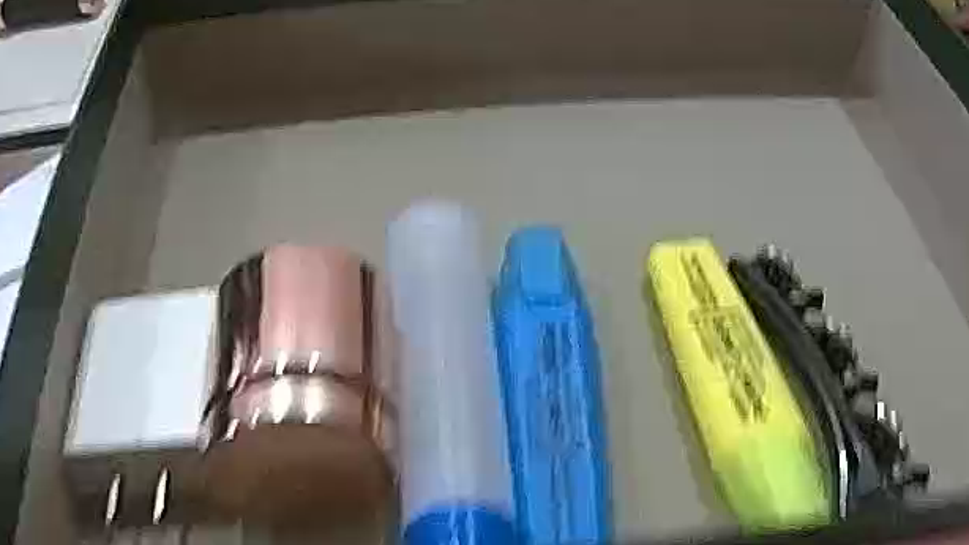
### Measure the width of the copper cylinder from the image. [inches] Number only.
1.5

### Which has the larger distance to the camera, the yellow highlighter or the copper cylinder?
yellow highlighter

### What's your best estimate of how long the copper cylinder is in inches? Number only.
2.6

